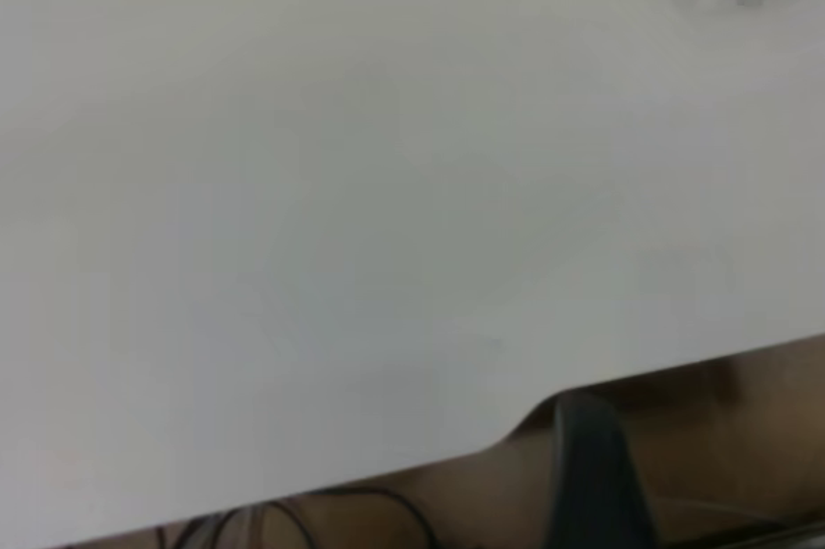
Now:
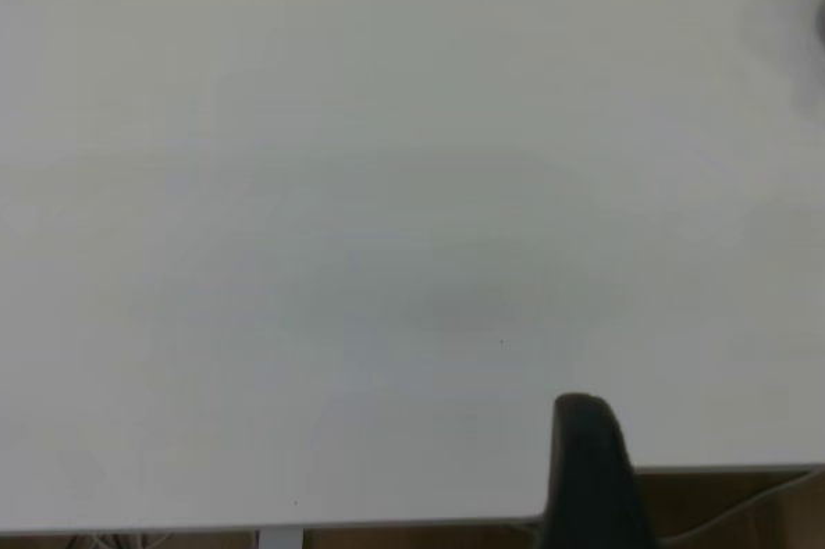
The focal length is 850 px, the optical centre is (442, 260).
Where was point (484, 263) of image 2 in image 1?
[400, 223]
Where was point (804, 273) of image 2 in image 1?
[696, 176]
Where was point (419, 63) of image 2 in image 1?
[295, 20]
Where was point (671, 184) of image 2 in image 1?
[563, 108]
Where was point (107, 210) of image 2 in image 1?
[19, 239]
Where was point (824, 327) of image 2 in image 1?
[718, 225]
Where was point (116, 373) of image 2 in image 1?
[74, 399]
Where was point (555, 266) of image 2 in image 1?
[467, 213]
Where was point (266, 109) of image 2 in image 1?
[150, 100]
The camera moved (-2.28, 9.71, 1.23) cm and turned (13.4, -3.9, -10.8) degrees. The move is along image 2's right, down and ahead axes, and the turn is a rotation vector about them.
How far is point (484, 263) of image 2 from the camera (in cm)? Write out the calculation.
Match in image 1: (400, 223)
Lens distortion: small
With the camera's turn undone = (400, 223) rotated by (-13.4, 3.9, 10.8) degrees = (446, 421)
Shift in y = 421 - 263 = 158 px
Pixels from centre = 421 - 260 = 161 px
Depth = (focal length · move down - pixels from centre · move ahead) / shift = (850 · 9.71 - 161 · 1.23) / 158 = (8253.5 - 198.03) / 158 = 8055.47 / 158 = 51.0 cm
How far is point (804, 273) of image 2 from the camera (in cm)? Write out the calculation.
Match in image 1: (696, 176)
Lens distortion: small
With the camera's turn undone = (696, 176) rotated by (-13.4, 3.9, 10.8) degrees = (756, 432)
Shift in y = 432 - 273 = 159 px
Pixels from centre = 432 - 260 = 172 px
Depth = (focal length · move down - pixels from centre · move ahead) / shift = (850 · 9.71 - 172 · 1.23) / 159 = (8253.5 - 211.56) / 159 = 8041.94 / 159 = 50.6 cm
